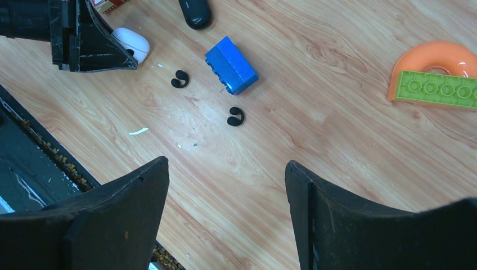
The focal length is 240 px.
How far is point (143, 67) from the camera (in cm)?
37.1
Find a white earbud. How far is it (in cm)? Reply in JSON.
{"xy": [133, 41], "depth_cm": 34.1}
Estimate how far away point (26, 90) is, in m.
0.418
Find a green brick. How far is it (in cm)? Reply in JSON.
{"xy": [431, 88], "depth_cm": 26.6}
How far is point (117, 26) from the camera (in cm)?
38.1
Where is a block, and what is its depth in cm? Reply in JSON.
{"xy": [216, 60], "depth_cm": 31.5}
